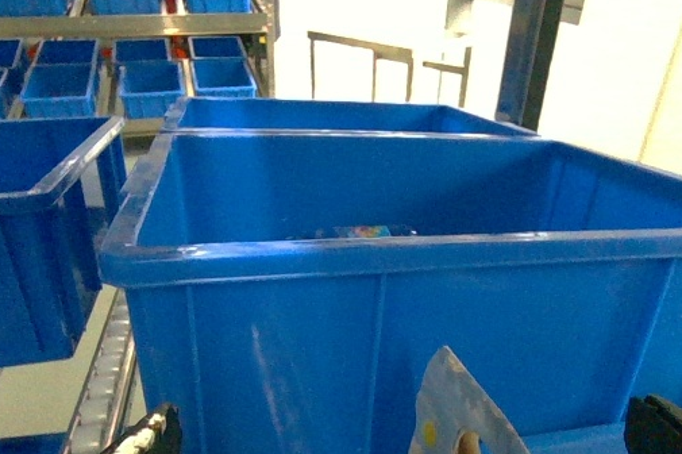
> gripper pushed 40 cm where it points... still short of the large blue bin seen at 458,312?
no
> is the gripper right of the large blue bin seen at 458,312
no
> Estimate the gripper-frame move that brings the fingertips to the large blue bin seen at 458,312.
4.7 cm to the right / 9.7 cm down / 18.8 cm forward
